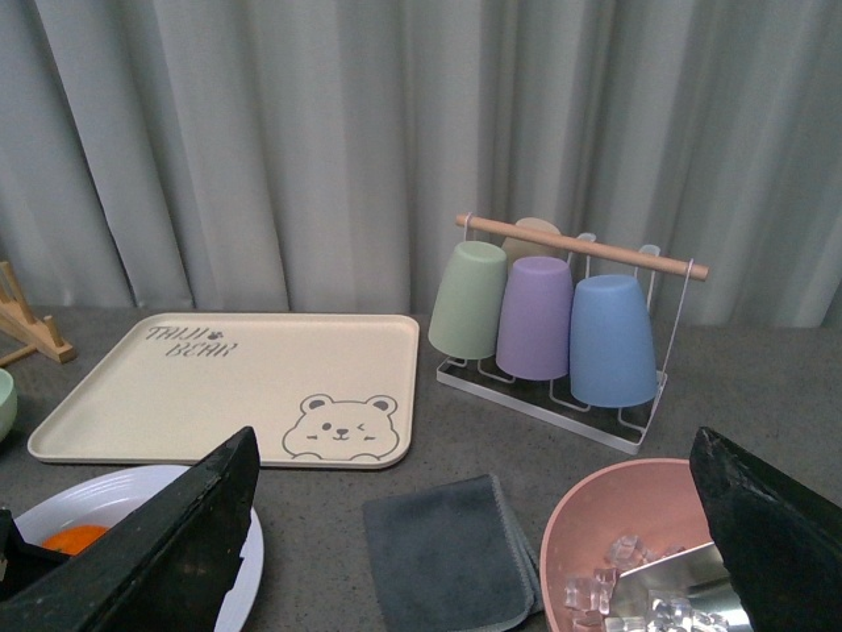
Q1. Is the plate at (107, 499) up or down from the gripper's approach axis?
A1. down

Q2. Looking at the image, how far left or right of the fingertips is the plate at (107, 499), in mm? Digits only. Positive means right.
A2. -270

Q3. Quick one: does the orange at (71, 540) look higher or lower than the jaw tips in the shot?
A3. lower

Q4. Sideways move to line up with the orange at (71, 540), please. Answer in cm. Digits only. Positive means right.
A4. -28.0

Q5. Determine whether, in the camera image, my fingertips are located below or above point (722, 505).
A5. above

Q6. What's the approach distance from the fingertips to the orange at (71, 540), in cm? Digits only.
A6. 18.7

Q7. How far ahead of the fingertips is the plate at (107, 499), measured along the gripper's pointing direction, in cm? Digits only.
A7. 22.3

